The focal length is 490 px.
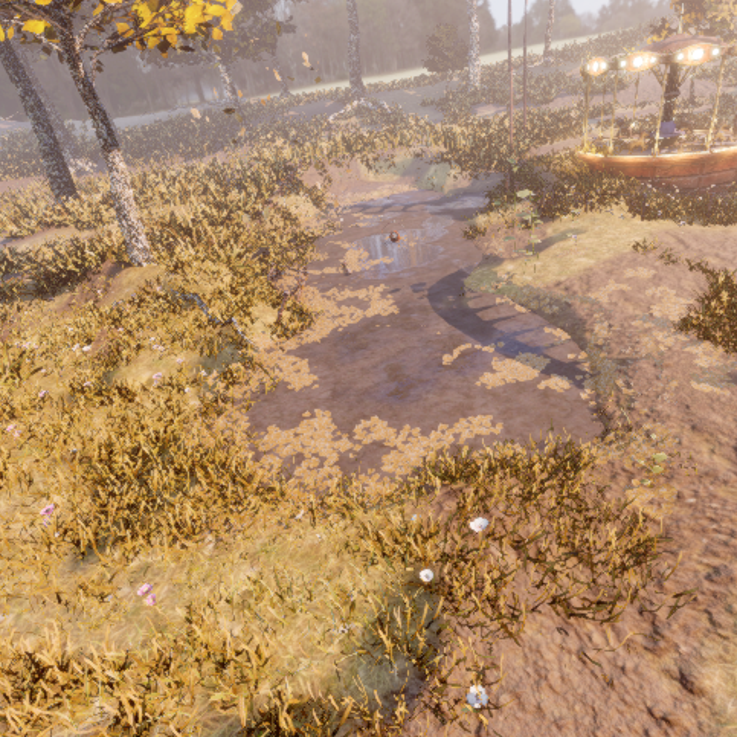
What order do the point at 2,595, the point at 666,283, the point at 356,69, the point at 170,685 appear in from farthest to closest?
1. the point at 356,69
2. the point at 666,283
3. the point at 2,595
4. the point at 170,685

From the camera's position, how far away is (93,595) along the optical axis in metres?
6.89

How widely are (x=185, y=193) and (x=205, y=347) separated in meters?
18.6

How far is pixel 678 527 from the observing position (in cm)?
618

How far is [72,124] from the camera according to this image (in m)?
70.3

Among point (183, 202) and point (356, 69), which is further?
point (356, 69)

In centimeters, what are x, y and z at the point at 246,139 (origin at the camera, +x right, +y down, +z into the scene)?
(-1244, -2379, 5173)

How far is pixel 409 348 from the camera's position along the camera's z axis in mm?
12091

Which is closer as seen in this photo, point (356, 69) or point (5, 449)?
point (5, 449)

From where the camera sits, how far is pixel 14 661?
6.19 metres

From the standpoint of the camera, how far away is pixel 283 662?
528 centimetres

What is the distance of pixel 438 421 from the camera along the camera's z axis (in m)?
9.35

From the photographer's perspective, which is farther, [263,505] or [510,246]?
[510,246]

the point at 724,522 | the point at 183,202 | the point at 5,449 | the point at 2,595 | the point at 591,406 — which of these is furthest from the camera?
the point at 183,202

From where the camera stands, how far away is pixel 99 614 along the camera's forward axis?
6.67 metres

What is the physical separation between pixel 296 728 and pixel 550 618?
2.77 metres

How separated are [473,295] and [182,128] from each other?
188 ft

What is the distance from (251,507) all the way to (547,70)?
61832 mm

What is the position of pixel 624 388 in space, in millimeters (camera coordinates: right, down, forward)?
(4823, 368, 8792)

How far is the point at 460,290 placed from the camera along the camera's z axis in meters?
14.8

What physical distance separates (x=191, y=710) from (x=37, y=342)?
1169cm

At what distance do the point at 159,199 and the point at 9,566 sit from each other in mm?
22932

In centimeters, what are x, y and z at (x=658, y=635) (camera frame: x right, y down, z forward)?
(306, 280, 491)
